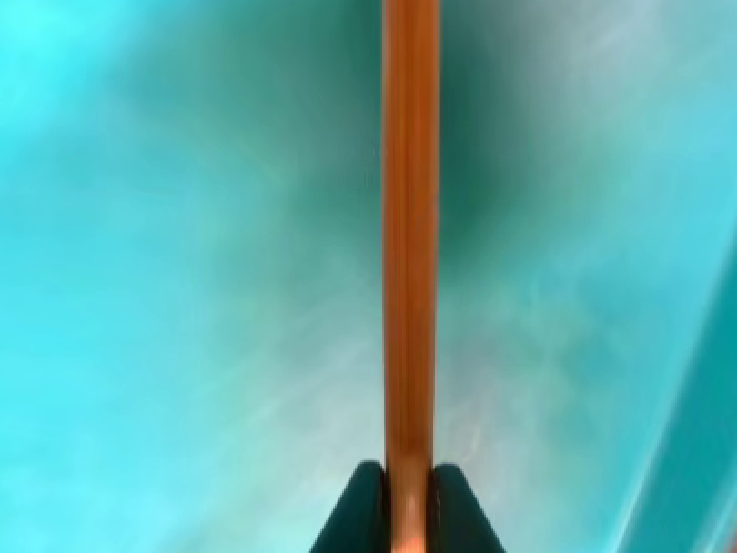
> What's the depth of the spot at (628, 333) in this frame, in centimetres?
Roughly 12.7 centimetres from the viewpoint.
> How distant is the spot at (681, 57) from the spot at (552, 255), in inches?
1.8 inches
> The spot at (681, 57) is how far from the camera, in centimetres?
Roughly 10.9 centimetres from the viewpoint.
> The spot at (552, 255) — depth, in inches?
The spot at (552, 255) sits about 4.9 inches away.
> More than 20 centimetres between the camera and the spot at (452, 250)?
no
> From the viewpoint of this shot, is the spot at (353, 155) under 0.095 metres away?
no
